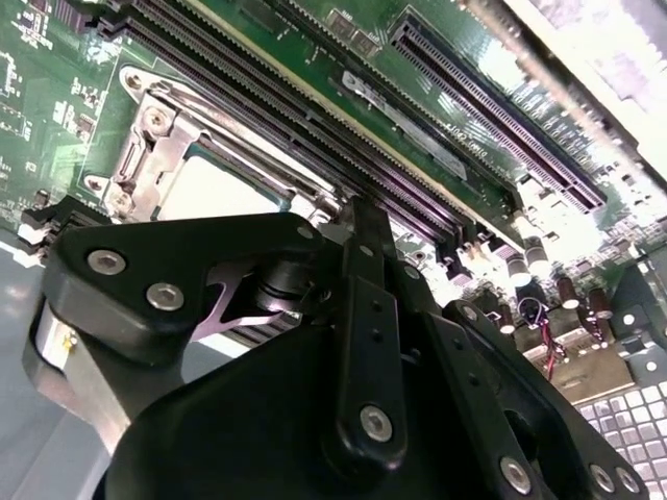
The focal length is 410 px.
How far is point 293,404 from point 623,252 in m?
0.156

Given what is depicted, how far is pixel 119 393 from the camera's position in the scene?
0.223ft

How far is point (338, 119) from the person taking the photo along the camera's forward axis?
0.460 ft

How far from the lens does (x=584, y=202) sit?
139 millimetres

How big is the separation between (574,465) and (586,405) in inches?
4.34

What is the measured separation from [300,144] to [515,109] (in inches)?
2.76

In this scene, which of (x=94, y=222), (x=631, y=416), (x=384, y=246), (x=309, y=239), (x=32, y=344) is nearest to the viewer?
(x=32, y=344)

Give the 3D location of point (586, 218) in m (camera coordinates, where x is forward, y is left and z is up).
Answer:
(0.154, -0.096, 0.011)

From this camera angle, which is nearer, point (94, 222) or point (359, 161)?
point (359, 161)

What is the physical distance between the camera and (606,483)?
0.259 feet

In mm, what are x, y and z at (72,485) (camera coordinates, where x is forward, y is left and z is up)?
(168, 107, -99)

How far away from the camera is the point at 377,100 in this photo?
11.7cm

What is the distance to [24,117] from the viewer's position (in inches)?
6.15

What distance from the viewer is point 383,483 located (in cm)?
6.3

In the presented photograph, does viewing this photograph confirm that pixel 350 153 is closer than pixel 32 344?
No

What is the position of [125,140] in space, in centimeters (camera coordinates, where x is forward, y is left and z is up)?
(15.7, 7.9, 4.1)

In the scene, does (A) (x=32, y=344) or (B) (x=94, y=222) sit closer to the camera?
(A) (x=32, y=344)

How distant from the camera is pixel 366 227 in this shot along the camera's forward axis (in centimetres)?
14.1

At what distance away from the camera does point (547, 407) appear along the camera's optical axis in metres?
0.095

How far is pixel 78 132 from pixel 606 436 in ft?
0.777

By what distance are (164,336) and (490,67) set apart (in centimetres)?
11.5

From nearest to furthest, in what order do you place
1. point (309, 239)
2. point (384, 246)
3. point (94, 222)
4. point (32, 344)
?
point (32, 344), point (309, 239), point (384, 246), point (94, 222)

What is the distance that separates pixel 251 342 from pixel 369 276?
0.143 metres
